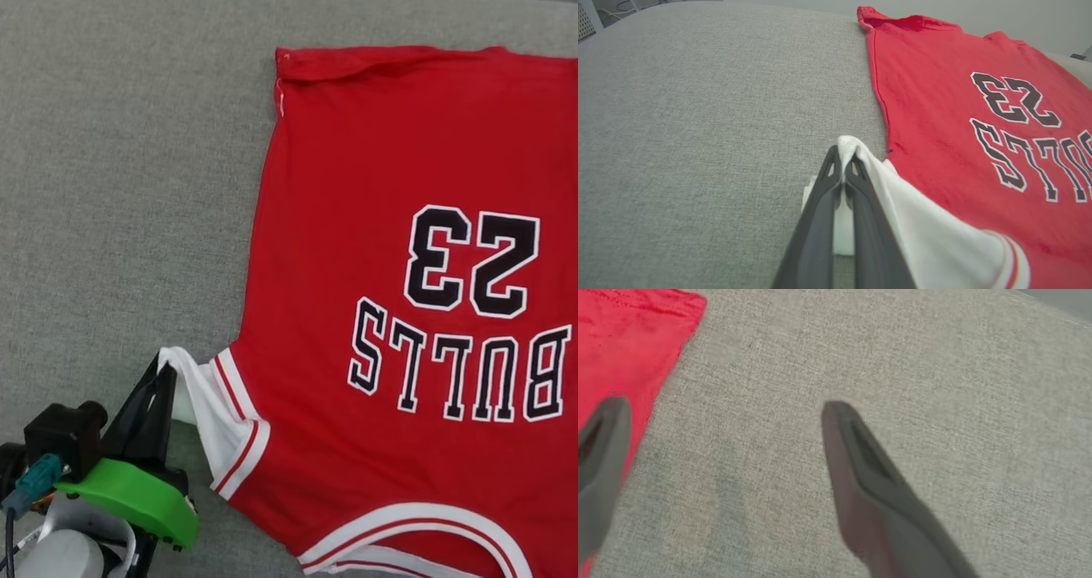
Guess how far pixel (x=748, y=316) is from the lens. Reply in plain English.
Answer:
The depth at pixel (x=748, y=316) is 25.7 cm.
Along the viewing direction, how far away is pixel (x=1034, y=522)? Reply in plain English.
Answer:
From the look of it, pixel (x=1034, y=522) is 29.6 cm from the camera.
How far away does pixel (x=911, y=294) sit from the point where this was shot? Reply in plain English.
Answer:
The camera is separated from pixel (x=911, y=294) by 30.1 cm.
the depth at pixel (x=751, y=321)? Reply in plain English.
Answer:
Pixel (x=751, y=321) appears at a camera distance of 25.7 cm.
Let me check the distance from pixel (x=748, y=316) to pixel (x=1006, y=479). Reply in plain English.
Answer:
The distance of pixel (x=748, y=316) from pixel (x=1006, y=479) is about 16.4 cm.
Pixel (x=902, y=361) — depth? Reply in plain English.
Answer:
Looking through the camera, pixel (x=902, y=361) is about 28.5 cm away.
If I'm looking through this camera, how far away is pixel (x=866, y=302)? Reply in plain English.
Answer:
The range from the camera to pixel (x=866, y=302) is 28.7 cm.
